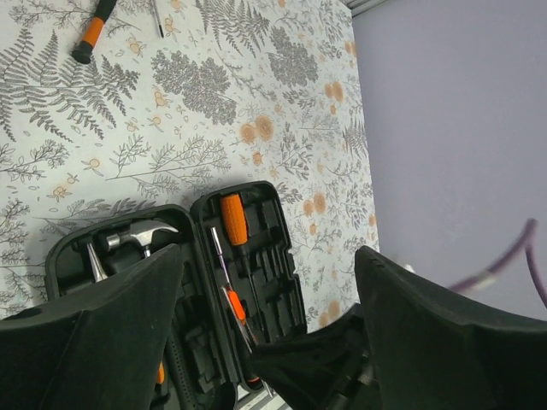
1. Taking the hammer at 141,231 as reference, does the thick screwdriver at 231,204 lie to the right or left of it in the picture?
Right.
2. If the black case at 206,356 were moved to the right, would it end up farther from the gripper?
No.
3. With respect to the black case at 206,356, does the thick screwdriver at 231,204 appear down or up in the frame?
Up.
